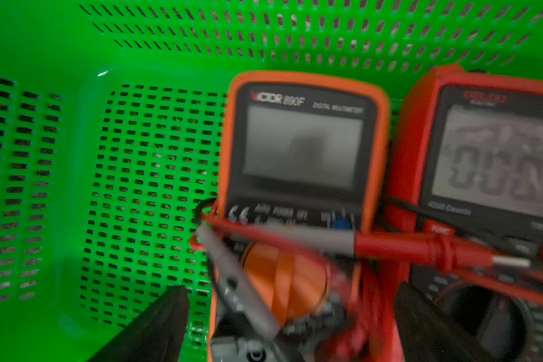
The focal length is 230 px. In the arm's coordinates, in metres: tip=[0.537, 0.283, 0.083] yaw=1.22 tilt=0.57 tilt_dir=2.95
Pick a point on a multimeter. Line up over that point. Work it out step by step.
Multimeter: pixel (507, 149)
Spot straight below the gripper: (291, 298)
Error right in the picture ≈ 0.088 m
Error up in the picture ≈ 0.059 m
Picture right, in the arm's axes = (cos(yaw), sin(yaw)) = (cos(1.22), sin(1.22)) = (0.344, 0.939)
Picture up, in the arm's axes = (-sin(yaw), cos(yaw)) = (-0.939, 0.344)
Move = error right · picture right + error up · picture up = 0.088 · (0.344, 0.939) + 0.059 · (-0.939, 0.344) = (-0.025, 0.103) m
Target = tip + move = (0.537, 0.283) + (-0.025, 0.103) = (0.512, 0.386) m
Distance to move = √((-0.025)² + 0.103²) = 0.106 m
Already lined up (within 0.02 m)? 0.106 ≥ 0.02, so no
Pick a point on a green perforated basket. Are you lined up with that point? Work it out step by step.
Green perforated basket: pixel (107, 51)
Spot straight below the gripper: (291, 298)
Error right in the picture ≈ -0.133 m
Error up in the picture ≈ 0.130 m
Picture right, in the arm's axes = (cos(yaw), sin(yaw)) = (cos(1.22), sin(1.22)) = (0.344, 0.939)
Picture up, in the arm's axes = (-sin(yaw), cos(yaw)) = (-0.939, 0.344)
Move = error right · picture right + error up · picture up = -0.133 · (0.344, 0.939) + 0.130 · (-0.939, 0.344) = (-0.168, -0.080) m
Target = tip + move = (0.537, 0.283) + (-0.168, -0.080) = (0.369, 0.203) m
Distance to move = √((-0.168)² + (-0.080)²) = 0.186 m
Lined up (within 0.02 m)? 0.186 ≥ 0.02, so no
